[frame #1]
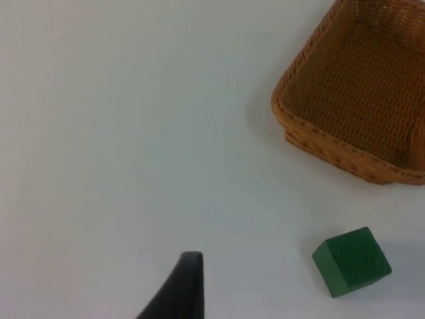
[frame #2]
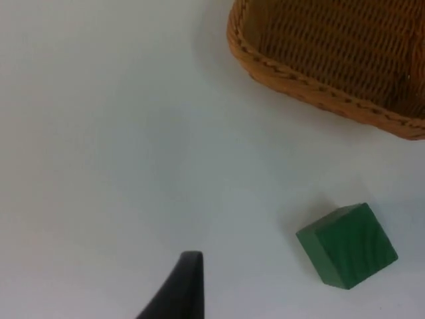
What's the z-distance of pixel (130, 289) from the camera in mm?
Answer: 330
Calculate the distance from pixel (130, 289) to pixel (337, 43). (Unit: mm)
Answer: 286
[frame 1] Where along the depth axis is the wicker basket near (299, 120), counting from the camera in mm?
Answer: 444
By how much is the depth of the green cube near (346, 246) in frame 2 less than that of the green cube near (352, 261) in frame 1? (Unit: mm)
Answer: 81
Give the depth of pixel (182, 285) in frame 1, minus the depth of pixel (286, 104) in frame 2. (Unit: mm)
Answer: -284
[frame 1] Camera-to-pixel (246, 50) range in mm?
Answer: 582
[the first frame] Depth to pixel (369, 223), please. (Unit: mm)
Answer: 461
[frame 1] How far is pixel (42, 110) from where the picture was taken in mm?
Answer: 506
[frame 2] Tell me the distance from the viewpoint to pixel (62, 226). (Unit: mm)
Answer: 334
